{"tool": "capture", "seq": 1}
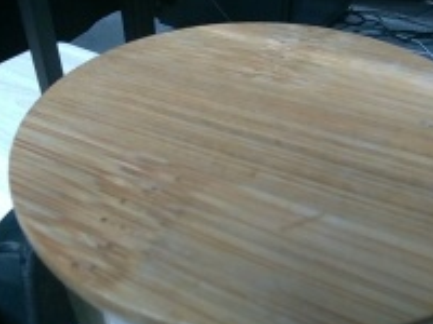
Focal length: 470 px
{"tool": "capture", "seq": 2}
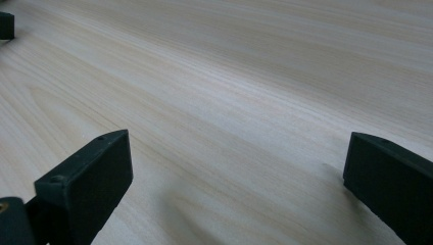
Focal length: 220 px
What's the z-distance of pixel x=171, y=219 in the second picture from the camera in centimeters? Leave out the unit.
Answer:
10.3
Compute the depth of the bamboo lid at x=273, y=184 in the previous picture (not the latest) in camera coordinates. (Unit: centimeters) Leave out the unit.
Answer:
6.6
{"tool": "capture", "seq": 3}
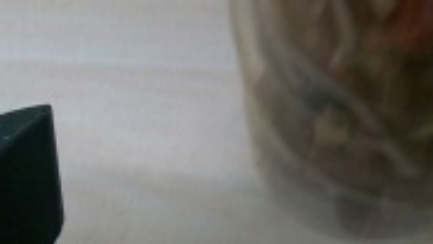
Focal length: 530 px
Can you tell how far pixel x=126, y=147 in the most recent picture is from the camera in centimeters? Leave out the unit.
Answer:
14.8
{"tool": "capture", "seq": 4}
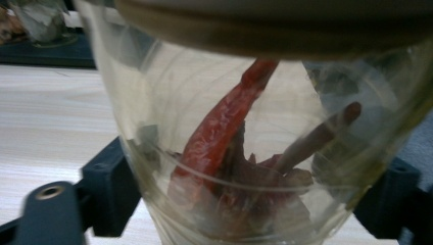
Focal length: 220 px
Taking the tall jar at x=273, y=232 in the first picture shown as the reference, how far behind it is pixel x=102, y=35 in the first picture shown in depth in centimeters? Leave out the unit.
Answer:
162.6
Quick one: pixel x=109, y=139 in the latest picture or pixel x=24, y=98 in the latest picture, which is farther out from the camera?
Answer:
pixel x=24, y=98 in the latest picture
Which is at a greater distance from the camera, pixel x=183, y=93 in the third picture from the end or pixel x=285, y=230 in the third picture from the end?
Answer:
pixel x=183, y=93 in the third picture from the end
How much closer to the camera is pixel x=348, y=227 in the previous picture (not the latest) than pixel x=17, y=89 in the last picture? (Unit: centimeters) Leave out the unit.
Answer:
14.6
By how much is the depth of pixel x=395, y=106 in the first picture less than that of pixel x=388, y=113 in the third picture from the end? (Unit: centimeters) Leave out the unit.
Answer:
3.2
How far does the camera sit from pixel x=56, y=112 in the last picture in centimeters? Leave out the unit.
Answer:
24.1
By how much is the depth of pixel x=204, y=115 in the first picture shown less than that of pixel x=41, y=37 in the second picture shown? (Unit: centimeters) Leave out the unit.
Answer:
12.3
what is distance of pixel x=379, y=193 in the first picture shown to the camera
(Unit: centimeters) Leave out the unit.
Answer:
6.4
